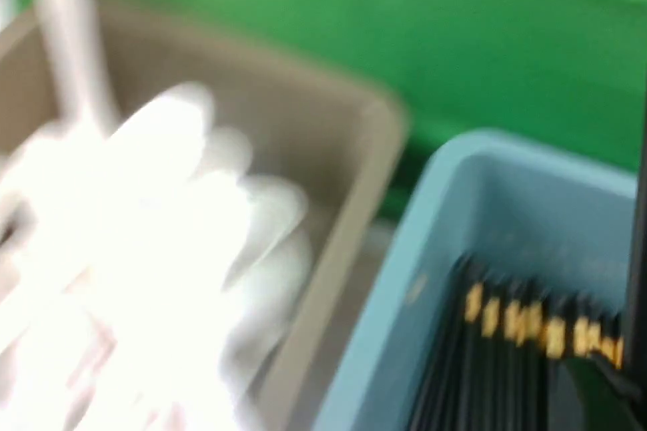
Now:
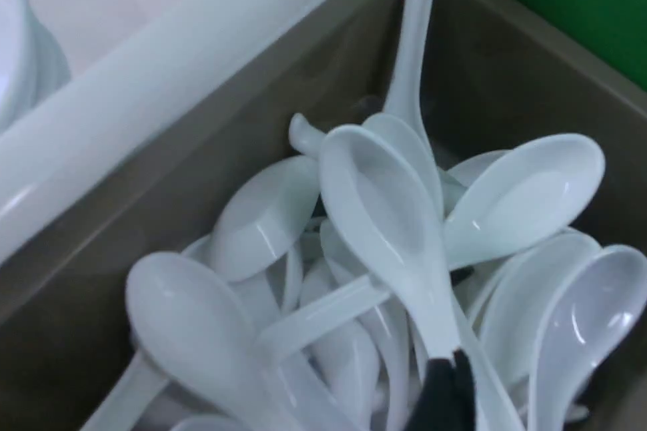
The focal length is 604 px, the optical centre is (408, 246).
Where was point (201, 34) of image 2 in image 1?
out of view
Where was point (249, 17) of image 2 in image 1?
out of view
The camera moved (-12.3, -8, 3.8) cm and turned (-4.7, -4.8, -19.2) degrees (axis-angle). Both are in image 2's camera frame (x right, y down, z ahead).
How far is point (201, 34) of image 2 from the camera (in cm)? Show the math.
Same point in image 1: out of view, so can't triangulate
Estimated depth: about 18.6 cm
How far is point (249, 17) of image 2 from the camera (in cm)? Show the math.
Same point in image 1: out of view, so can't triangulate
Estimated depth: about 19.5 cm
